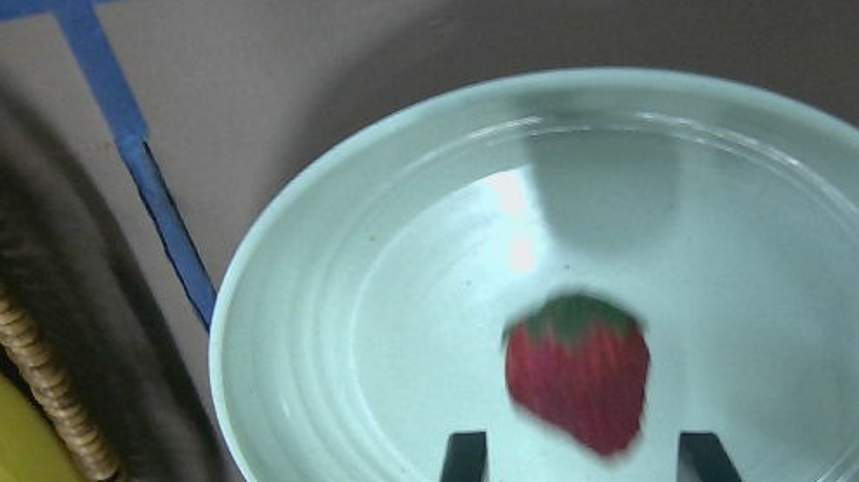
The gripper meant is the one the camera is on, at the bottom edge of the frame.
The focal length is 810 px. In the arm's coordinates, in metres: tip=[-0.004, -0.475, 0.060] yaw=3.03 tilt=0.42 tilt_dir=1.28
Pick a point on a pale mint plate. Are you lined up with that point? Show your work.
Pale mint plate: pixel (823, 307)
Going straight down, the gripper lands at: (592, 312)
Gap right in the picture ≈ 0.056 m
Gap up in the picture ≈ 0.004 m
Picture right, in the arm's axes = (cos(yaw), sin(yaw)) = (cos(3.03), sin(3.03)) = (-0.994, 0.111)
Picture up, in the arm's axes = (-sin(yaw), cos(yaw)) = (-0.111, -0.994)
Move = gap right × picture right + gap up × picture up = 0.056 × (-0.994, 0.111) + 0.004 × (-0.111, -0.994) = (-0.056, 0.002) m
Target = tip + move = (-0.004, -0.475) + (-0.056, 0.002) = (-0.060, -0.473) m
Distance to move = √((-0.056)² + 0.002²) = 0.056 m
Lined up (within 0.02 m)? 0.056 ≥ 0.02, so no
